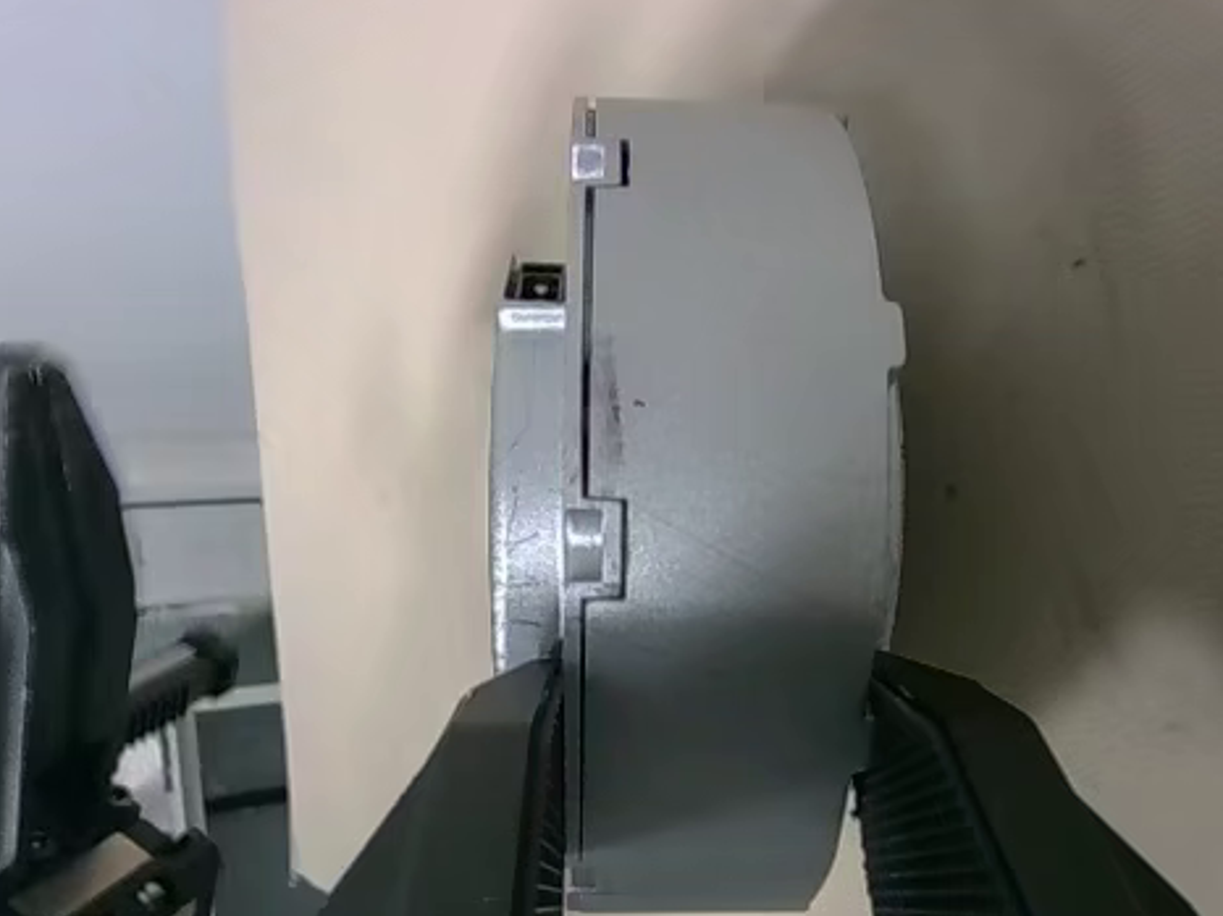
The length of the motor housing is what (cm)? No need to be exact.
8 centimeters
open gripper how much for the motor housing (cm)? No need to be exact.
4 centimeters
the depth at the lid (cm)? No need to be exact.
9 centimeters
